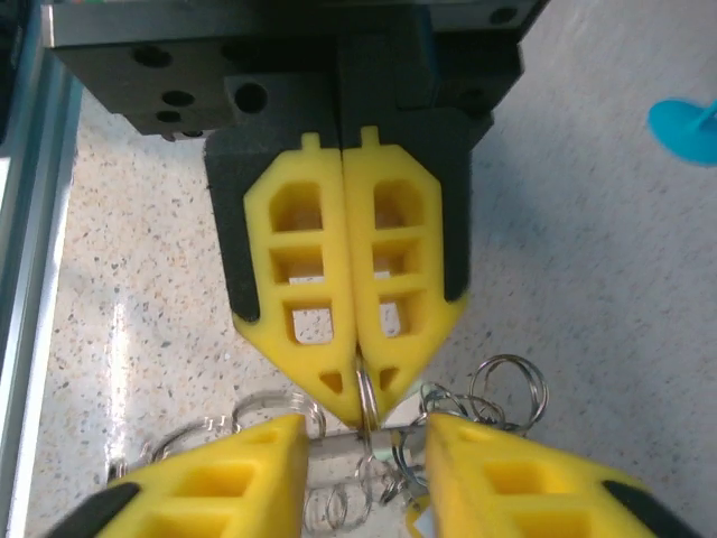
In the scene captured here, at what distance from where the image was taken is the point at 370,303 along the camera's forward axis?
0.093m

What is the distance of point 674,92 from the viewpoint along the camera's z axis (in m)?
0.395

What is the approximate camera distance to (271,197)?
8.7 cm

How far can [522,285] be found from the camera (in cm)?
29.0

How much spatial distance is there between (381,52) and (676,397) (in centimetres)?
28.6

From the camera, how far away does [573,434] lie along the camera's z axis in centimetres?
24.9

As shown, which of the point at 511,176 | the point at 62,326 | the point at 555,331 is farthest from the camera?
the point at 511,176

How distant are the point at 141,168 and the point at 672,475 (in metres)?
0.381

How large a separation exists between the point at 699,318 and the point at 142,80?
0.346 m

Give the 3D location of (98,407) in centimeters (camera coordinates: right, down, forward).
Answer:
(-14.0, 7.1, 23.1)

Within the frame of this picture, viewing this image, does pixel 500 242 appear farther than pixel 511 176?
No

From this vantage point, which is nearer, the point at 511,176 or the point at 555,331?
the point at 555,331

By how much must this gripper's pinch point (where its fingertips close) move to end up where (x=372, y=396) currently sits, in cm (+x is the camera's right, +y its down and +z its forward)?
(0.1, -0.8, 0.4)

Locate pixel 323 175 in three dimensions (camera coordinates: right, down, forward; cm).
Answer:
(-0.7, -2.0, 8.8)

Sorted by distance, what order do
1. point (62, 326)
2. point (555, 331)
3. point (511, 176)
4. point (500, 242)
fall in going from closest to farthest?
point (62, 326) < point (555, 331) < point (500, 242) < point (511, 176)

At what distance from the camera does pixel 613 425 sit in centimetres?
25.3

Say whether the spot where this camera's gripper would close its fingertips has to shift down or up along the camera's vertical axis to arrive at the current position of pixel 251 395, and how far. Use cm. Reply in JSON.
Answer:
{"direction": "down", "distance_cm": 3.3}

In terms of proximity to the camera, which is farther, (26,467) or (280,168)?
(26,467)

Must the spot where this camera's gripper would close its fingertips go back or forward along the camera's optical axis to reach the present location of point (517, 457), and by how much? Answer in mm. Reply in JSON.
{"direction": "back", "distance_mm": 22}

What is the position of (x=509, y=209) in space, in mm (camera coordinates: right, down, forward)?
(108, -47, 317)

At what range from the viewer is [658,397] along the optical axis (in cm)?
26.4

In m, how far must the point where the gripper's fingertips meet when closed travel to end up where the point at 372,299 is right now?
0.029

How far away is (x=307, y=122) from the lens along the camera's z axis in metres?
0.087

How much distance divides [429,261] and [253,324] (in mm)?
39

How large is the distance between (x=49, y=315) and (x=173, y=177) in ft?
0.379

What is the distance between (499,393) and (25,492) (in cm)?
25.0

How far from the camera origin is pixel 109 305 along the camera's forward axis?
0.257m
